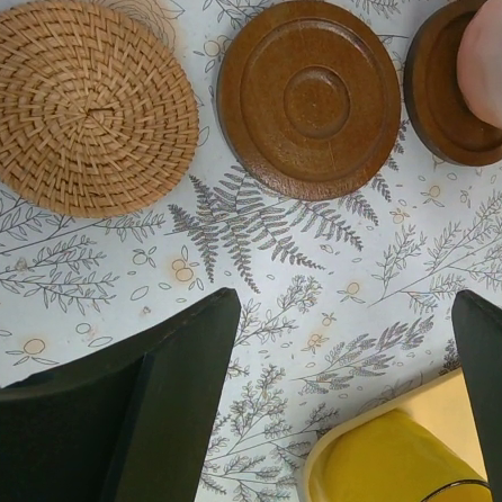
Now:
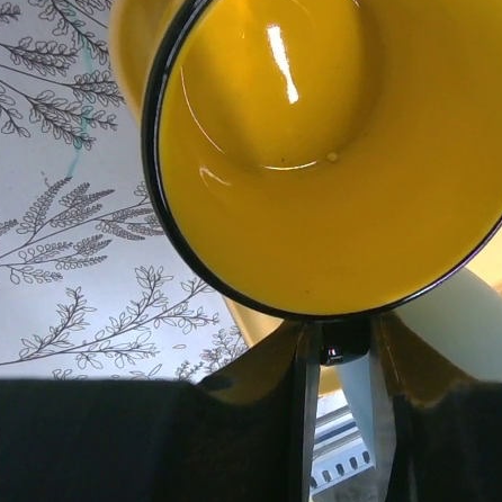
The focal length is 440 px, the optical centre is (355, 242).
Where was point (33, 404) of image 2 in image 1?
on the gripper
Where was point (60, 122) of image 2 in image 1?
[266, 500]
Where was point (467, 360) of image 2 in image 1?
out of view
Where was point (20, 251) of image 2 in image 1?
out of view
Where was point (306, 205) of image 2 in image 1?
out of view
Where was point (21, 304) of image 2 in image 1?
out of view
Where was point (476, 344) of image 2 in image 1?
out of view
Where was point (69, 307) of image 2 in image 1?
out of view
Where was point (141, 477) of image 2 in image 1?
on the gripper
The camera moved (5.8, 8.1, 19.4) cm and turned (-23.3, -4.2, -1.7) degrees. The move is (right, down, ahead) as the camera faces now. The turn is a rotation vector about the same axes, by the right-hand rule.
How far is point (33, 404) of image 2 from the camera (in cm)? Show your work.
Same point in image 1: it moves with the camera, so can't triangulate
Depth by eye ≈ 3.2 cm
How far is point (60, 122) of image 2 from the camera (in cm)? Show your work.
Same point in image 1: (266, 500)
Lens distortion: small
With the camera's turn undone = (266, 500) rotated by (23.3, 4.2, 1.7) degrees = (305, 293)
Parallax in x = 305 - 60 = 245 px
Pixels from centre = 305 - 355 = -50 px
Depth = (focal length * move right - pixels from centre * move ahead) / parallax = (440 * 5.8 - (-50) * 19.4) / 245 = (2552 - (-970)) / 245 = 3522 / 245 = 14.4 cm
